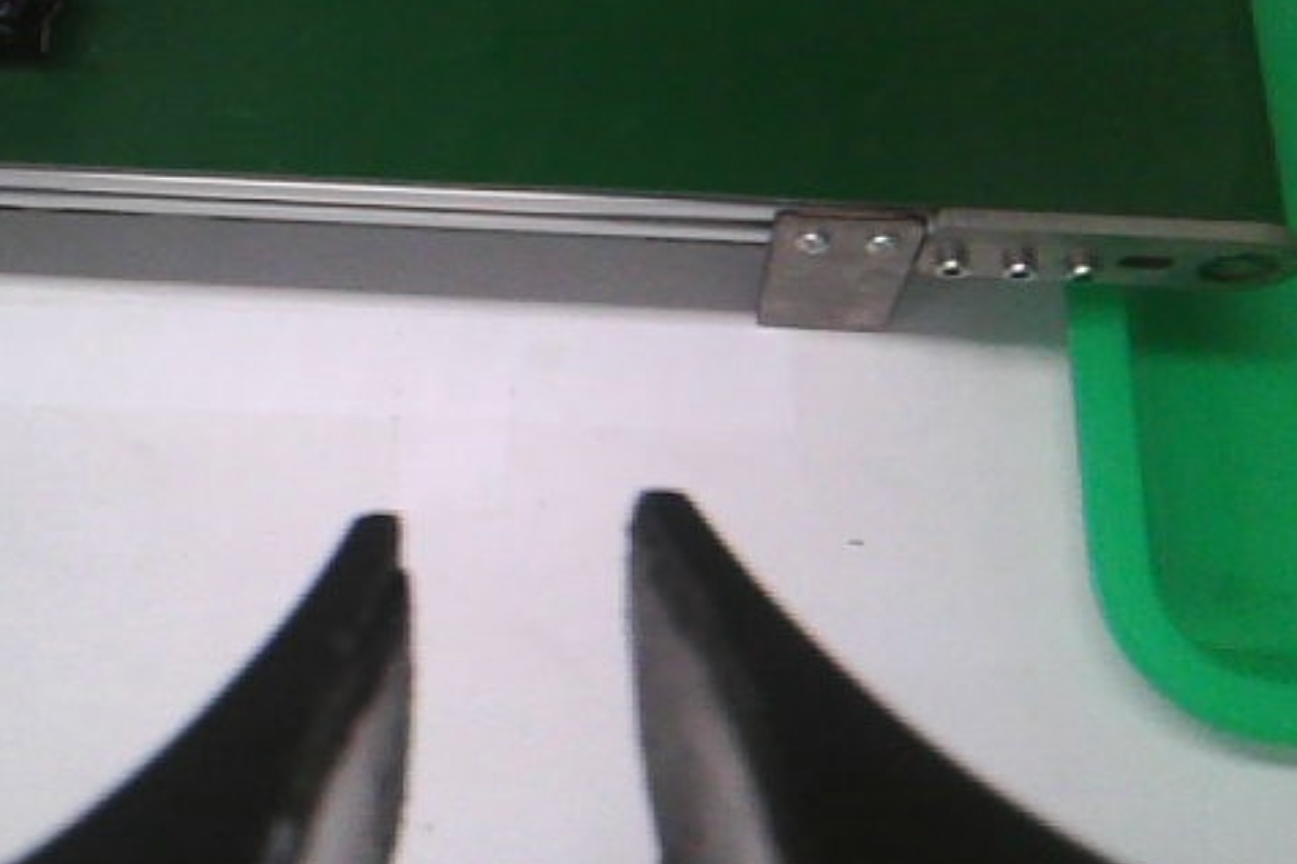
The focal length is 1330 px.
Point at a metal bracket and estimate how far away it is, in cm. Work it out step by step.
Position in the image: (837, 268)
Opposite edges: (766, 265), (910, 273)
Size in the image = sqrt((910 - 766)^2 + (273 - 265)^2) = 144 px
Real size ≈ 3.4 cm
Distance = focal length * real size / size in the image = 1330 * 3.4 / 144 = 31.4 cm
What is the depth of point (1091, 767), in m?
0.311
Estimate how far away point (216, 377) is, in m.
0.375
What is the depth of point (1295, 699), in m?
0.291
